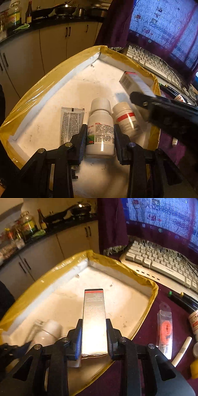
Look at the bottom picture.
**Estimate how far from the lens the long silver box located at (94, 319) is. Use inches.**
Roughly 3.9 inches.

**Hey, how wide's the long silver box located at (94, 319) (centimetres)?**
Looks like 2.5 centimetres.

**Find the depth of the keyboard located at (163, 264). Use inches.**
Looks like 7.6 inches.

